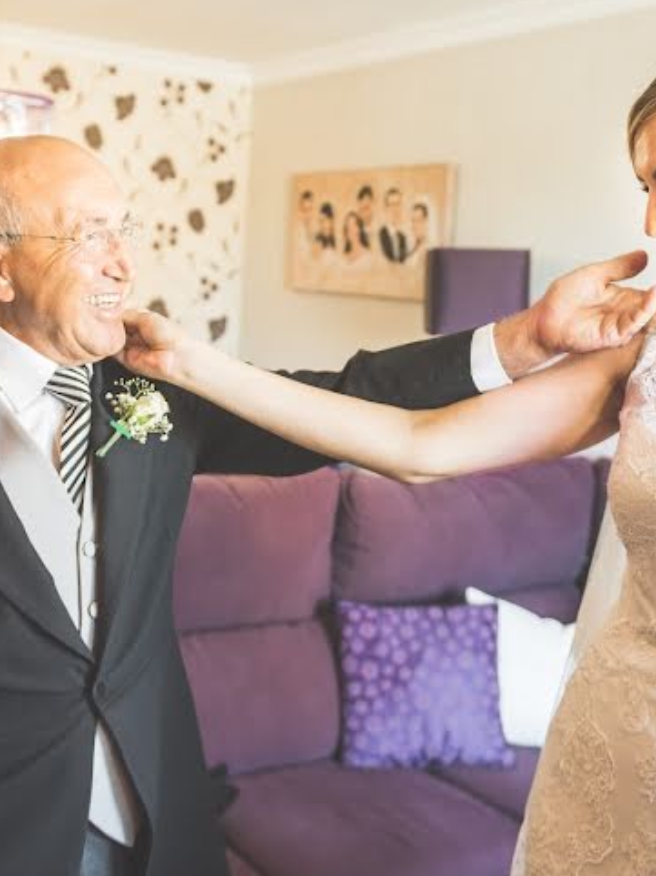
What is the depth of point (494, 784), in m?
2.643
